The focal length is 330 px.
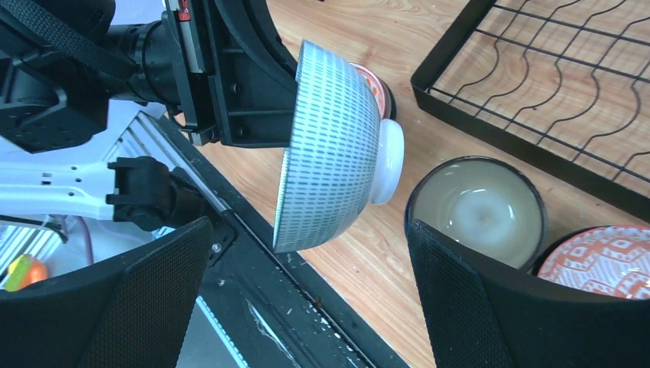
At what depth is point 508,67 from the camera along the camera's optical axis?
0.40 meters

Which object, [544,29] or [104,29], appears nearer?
[104,29]

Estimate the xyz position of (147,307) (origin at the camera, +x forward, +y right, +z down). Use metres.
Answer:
(0.096, -0.051, 0.037)

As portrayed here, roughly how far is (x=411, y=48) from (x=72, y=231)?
0.74 meters

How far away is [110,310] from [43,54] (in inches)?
8.41

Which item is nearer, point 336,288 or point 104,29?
point 104,29

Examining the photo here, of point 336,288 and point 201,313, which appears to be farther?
point 201,313

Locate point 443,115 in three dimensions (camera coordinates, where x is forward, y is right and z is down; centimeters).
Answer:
(37.7, 13.9, -7.6)

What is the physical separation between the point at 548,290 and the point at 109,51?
0.26m

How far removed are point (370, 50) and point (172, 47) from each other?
36.4cm

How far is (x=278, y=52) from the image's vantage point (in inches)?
8.48

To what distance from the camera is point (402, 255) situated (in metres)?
0.39

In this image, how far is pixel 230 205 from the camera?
526 mm

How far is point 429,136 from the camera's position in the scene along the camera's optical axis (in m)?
0.42

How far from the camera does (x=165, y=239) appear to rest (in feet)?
0.37

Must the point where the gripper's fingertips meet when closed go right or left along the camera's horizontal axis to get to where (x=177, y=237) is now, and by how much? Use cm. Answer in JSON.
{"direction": "left", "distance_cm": 4.6}

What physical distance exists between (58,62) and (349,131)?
0.720ft

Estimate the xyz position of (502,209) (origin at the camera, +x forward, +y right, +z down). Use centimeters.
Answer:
(31.3, 17.2, 2.6)

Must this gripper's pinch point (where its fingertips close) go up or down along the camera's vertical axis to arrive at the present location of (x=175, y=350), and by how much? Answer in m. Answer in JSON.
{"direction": "down", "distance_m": 0.040}

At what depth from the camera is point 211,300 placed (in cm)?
48.0

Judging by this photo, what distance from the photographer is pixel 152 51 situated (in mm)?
215

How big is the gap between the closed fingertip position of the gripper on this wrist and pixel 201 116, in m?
0.12

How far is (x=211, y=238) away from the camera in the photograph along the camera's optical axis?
0.15 m

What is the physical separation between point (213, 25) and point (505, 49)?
14.69 inches

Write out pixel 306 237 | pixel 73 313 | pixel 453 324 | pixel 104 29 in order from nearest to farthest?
pixel 73 313
pixel 453 324
pixel 306 237
pixel 104 29

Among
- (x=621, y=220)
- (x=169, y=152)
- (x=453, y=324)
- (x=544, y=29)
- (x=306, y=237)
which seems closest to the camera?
(x=453, y=324)

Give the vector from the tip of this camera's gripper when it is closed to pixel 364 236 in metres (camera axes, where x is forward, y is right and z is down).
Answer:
(0.267, 0.059, 0.049)
